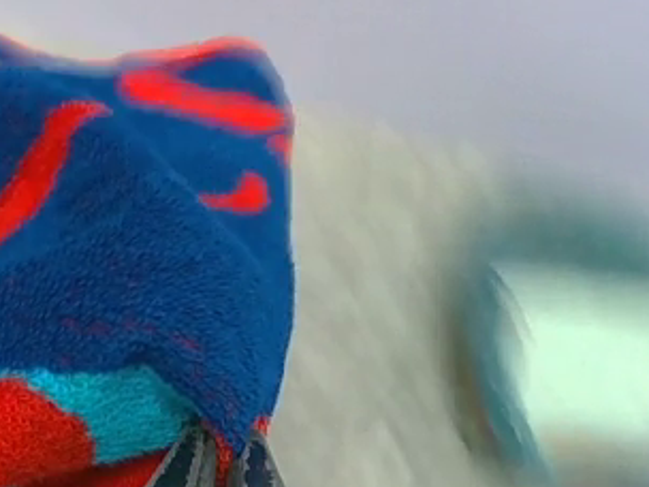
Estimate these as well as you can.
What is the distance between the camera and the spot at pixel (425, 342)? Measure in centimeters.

Approximately 66.9 centimeters.

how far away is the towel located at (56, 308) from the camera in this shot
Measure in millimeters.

Estimated at 137 millimeters.

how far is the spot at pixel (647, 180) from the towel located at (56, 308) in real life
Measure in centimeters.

approx 84.9 centimeters

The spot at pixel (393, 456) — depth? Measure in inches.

The spot at pixel (393, 456) sits about 24.0 inches away.

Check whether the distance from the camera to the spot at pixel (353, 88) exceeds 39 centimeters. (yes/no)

Yes.

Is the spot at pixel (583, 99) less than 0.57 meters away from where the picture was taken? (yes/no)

No.

